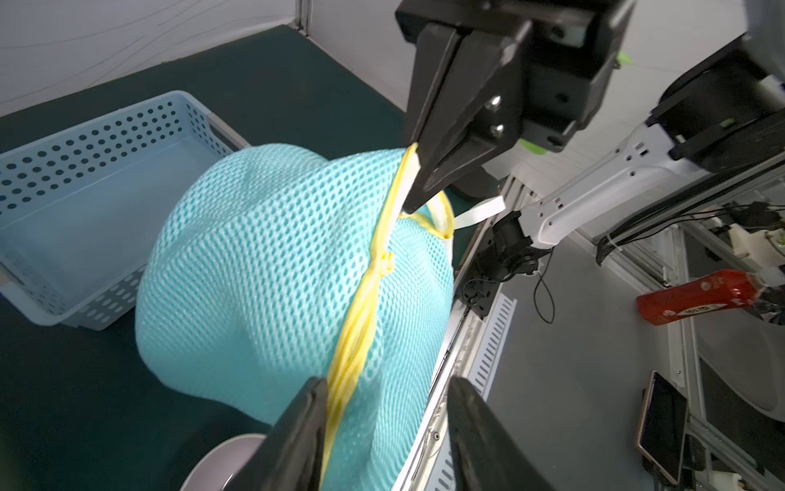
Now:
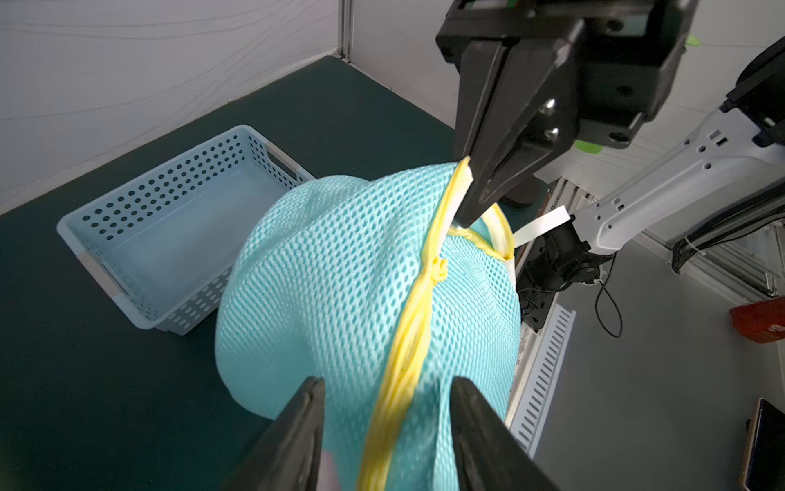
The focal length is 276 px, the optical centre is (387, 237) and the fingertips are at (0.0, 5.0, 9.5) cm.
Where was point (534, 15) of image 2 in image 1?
[489, 7]
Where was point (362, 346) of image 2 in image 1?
[310, 340]
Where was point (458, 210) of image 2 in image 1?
[405, 200]
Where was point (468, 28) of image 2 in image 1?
[426, 9]
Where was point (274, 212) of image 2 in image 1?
[203, 186]
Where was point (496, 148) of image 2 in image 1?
[441, 137]
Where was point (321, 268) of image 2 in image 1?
[263, 259]
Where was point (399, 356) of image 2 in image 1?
[346, 346]
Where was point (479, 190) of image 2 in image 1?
[425, 177]
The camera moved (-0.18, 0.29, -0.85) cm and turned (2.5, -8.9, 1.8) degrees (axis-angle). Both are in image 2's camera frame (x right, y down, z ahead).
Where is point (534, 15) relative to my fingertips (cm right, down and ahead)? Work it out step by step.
Match in image 1: (489, 7)
Lens distortion: small
Without the rotation = (489, 7) rotated by (-2.5, 8.9, -1.8) degrees = (529, 8)
Disparity in y = 8 - 15 = -7 px, too small to triangulate
Depth ≈ 12.1 cm
Right of the camera ≈ 6.4 cm
Down from the camera ≈ -9.1 cm
Offset = (right, down, depth) - fingertips = (6.4, -9.1, 12.1) - (0.0, 5.0, 9.5) = (6.4, -14.1, 2.6) cm
Between the fingers? no
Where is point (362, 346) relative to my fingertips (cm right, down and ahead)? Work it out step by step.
Match in image 1: (310, 340)
Lens distortion: small
Without the rotation = (310, 340) rotated by (-2.5, 8.9, -1.8) degrees = (357, 352)
Disparity in y = 352 - 346 = 6 px, too small to triangulate
Depth ≈ 9.9 cm
Right of the camera ≈ -0.9 cm
Down from the camera ≈ 3.7 cm
Offset = (right, down, depth) - fingertips = (-0.9, 3.7, 9.9) - (0.0, 5.0, 9.5) = (-0.9, -1.3, 0.4) cm
Between the fingers? maybe
